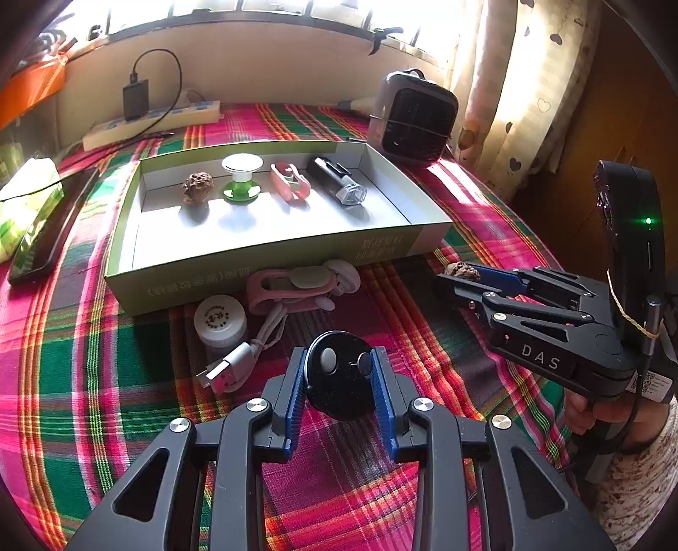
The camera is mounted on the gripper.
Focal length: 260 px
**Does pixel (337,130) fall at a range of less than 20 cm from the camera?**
no

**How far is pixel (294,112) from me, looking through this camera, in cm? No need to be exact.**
42 cm

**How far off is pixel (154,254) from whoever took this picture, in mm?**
148 mm

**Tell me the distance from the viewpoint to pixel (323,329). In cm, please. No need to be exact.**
15 cm

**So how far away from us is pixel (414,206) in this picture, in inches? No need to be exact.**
9 in

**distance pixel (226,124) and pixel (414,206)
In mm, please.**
319 mm

